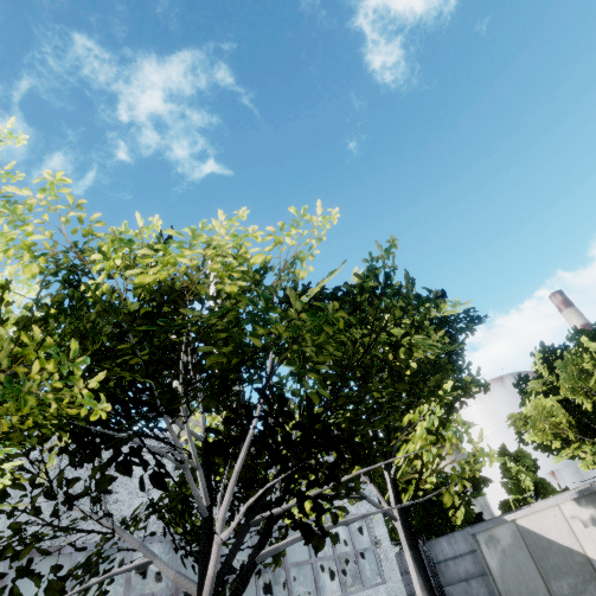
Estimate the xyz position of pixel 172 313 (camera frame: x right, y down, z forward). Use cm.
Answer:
(-154, 18, 486)

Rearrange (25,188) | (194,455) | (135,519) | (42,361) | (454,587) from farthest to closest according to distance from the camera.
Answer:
1. (454,587)
2. (135,519)
3. (194,455)
4. (25,188)
5. (42,361)

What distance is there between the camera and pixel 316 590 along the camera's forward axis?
13708 millimetres

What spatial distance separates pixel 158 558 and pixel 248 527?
1.34m

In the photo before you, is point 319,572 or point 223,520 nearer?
point 223,520

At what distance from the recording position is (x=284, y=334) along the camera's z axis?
4768 mm

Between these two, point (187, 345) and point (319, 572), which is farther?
point (319, 572)

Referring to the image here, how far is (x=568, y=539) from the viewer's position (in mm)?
13056

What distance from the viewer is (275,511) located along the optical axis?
5521 mm

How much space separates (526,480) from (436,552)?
9.36 m

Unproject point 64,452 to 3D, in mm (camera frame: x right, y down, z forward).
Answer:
(-4044, 2662, 7110)

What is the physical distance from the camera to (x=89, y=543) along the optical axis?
32.9 ft

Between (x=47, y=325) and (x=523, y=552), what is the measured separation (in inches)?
666

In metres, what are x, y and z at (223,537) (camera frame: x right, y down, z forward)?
(-0.88, 2.87, 4.86)

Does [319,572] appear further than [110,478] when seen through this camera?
Yes

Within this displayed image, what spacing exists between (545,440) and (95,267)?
14.2m

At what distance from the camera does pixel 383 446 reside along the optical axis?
604 centimetres

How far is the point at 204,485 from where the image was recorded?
5835mm

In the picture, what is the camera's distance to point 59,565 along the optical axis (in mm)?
5745

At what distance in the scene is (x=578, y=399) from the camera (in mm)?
13887

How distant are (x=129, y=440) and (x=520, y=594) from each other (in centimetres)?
1585

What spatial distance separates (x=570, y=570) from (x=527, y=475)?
1370cm

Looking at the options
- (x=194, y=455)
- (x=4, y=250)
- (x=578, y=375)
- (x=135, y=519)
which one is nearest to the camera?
(x=4, y=250)
